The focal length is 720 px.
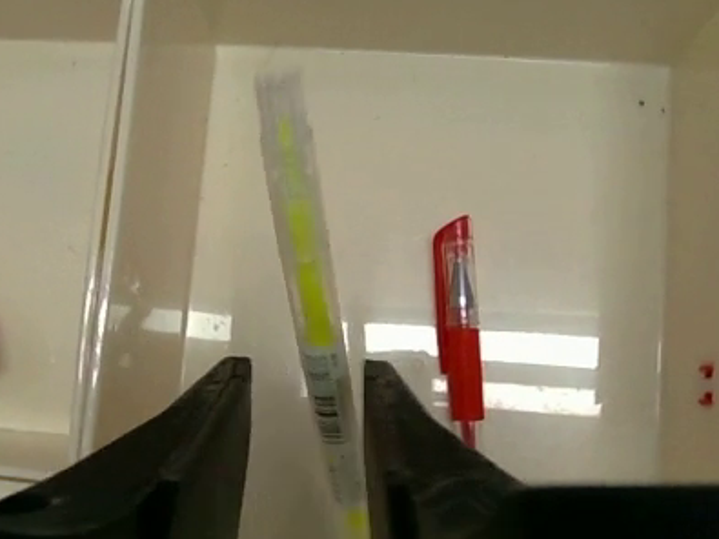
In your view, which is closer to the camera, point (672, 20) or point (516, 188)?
point (672, 20)

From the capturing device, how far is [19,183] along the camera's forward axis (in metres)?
0.25

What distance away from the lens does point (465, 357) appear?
0.753 ft

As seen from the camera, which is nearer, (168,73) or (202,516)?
(202,516)

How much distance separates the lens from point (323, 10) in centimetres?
22.9

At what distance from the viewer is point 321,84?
252mm

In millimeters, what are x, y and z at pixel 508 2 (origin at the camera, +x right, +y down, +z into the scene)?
(44, -79, 217)

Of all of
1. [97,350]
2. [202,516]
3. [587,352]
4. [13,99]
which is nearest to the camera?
[202,516]

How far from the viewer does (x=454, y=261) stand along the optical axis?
23.7 centimetres

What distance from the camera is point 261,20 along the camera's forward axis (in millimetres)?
239

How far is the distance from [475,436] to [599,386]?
43 mm

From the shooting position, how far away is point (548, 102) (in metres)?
0.25

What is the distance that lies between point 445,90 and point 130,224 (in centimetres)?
12.0

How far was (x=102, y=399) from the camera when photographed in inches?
7.00

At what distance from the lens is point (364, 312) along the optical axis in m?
0.24

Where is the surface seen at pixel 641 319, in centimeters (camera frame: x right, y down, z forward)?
(9.1, 1.6, 23.4)

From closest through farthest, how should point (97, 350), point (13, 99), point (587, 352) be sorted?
point (97, 350) → point (587, 352) → point (13, 99)

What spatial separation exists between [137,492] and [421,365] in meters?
0.17

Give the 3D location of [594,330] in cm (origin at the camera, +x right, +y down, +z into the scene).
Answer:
(7.6, 2.0, 23.4)

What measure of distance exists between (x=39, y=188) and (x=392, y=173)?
4.99 inches

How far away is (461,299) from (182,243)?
0.305ft

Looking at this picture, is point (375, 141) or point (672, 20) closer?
point (672, 20)
